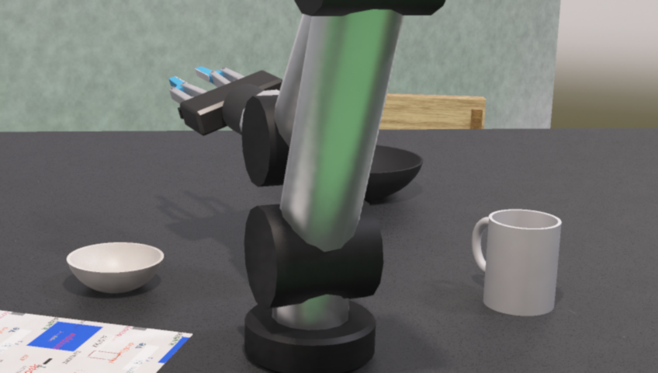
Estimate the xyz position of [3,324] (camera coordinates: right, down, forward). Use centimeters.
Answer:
(-30.7, 13.0, 98.4)

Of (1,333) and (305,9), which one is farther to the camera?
(1,333)

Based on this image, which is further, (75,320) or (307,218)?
(75,320)

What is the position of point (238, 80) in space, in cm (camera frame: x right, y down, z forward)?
(-10.3, -12.1, 119.1)

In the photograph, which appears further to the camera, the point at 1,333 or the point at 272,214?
the point at 1,333

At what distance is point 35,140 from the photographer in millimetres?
1782

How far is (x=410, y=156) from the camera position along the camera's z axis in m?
1.52

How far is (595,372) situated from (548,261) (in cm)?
15.1

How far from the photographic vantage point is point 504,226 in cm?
103.2

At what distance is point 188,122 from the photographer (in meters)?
1.16

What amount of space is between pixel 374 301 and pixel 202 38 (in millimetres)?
3465

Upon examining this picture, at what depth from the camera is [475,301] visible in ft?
3.55

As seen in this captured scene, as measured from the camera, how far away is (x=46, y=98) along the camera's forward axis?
396.6 centimetres

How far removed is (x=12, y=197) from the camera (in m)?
1.42

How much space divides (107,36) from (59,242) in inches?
117.49

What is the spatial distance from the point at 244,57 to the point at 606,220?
3.33 meters

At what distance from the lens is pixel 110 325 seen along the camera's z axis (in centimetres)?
98.8
